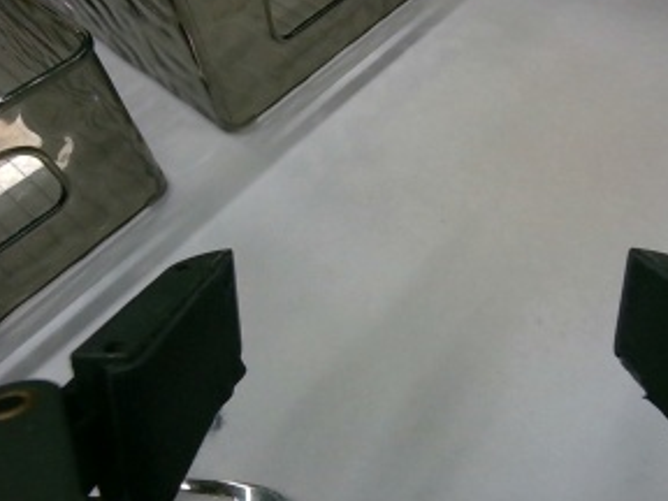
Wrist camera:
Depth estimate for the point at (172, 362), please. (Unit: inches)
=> 3.0 in
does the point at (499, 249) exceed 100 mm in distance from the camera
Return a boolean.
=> True
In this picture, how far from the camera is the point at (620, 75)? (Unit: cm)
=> 24.0 cm
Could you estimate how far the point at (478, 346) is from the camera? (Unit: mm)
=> 182 mm
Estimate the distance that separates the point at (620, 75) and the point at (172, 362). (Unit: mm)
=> 258 mm
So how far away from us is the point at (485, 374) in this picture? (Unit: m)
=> 0.177 m
